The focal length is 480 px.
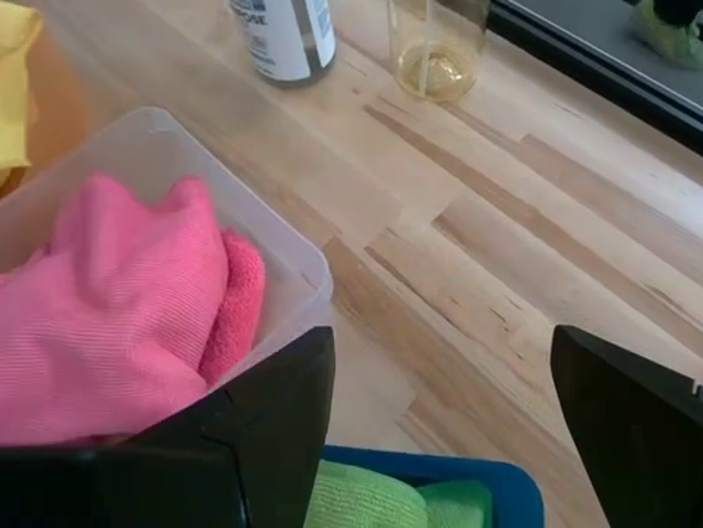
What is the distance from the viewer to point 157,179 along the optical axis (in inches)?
14.36

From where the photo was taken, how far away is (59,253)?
0.296 metres

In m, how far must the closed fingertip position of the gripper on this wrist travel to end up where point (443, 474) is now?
0.146

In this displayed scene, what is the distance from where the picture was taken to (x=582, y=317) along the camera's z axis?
304mm

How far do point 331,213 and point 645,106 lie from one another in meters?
0.263

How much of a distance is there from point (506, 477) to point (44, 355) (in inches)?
8.99

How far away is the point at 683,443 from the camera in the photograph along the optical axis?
59 millimetres

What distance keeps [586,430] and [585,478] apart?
0.737 ft

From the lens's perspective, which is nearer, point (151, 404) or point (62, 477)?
point (62, 477)

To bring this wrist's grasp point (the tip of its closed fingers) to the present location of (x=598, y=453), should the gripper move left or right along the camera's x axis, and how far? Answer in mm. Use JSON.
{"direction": "right", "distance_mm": 22}

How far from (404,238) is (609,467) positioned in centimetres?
27.1

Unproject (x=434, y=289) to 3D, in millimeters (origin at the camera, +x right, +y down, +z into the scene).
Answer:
(58, 18, 325)

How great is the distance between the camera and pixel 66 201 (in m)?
0.330

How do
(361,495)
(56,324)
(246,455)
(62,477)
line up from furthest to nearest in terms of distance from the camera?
(56,324)
(361,495)
(246,455)
(62,477)

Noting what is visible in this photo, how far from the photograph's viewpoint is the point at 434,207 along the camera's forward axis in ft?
1.151

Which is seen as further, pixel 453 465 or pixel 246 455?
pixel 453 465

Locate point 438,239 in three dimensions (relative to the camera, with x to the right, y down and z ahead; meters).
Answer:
(0.064, -0.017, 0.340)

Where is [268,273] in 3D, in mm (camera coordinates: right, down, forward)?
(-56, 7, 338)

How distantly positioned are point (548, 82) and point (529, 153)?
7.6 cm

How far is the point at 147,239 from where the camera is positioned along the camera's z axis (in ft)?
0.936

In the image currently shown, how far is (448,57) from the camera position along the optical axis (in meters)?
0.354

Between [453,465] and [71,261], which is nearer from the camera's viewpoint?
[453,465]

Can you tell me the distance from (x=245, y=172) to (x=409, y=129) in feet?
0.441

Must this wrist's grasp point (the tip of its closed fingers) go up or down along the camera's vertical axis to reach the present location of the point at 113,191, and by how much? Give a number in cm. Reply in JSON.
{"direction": "up", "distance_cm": 6.3}

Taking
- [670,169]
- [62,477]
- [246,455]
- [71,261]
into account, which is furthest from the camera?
[670,169]

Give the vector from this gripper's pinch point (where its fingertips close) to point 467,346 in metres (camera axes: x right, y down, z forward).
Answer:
(0.054, 0.035, 0.199)

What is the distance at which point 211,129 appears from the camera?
40.7 cm
